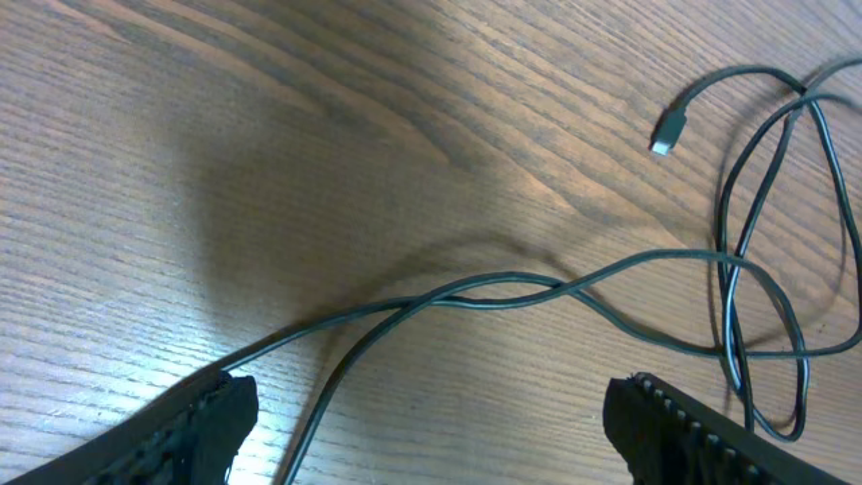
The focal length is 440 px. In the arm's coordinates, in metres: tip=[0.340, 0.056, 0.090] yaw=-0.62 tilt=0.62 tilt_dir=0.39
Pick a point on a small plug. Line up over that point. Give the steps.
Small plug: at (671, 121)
Spot straight below the gripper: (348, 331)
Error right in the image ≈ 0.183 m
Error up in the image ≈ 0.115 m
Image right, in the arm's axes = (cos(yaw), sin(yaw)) = (cos(-0.62), sin(-0.62)) = (0.814, -0.581)
Image up, in the arm's axes = (-sin(yaw), cos(yaw)) = (0.581, 0.814)
Move = error right × image right + error up × image up = 0.183 × (0.814, -0.581) + 0.115 × (0.581, 0.814) = (0.216, -0.013) m
New position = tip + move = (0.340, 0.056) + (0.216, -0.013) = (0.556, 0.043) m
Distance to move = √(0.216² + (-0.013)²) = 0.216 m
Lined up before moving (within 0.02 m)? 0.216 ≥ 0.02, so no
